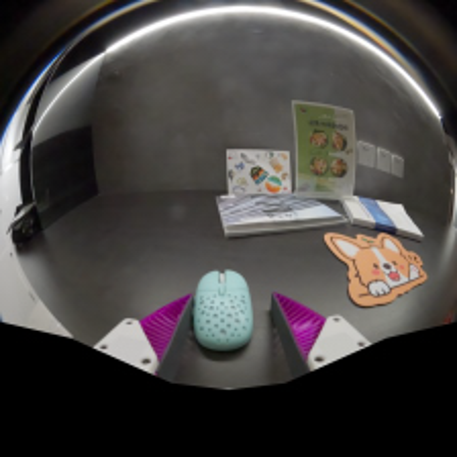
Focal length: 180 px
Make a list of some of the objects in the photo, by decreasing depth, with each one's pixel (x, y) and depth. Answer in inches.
- white illustrated card: [249, 170]; 21.5 in
- white wall socket: [366, 151]; 18.4 in
- magazine: [325, 135]; 16.8 in
- magazine: [251, 213]; 16.2 in
- mint green computer mouse: [223, 313]; 5.4 in

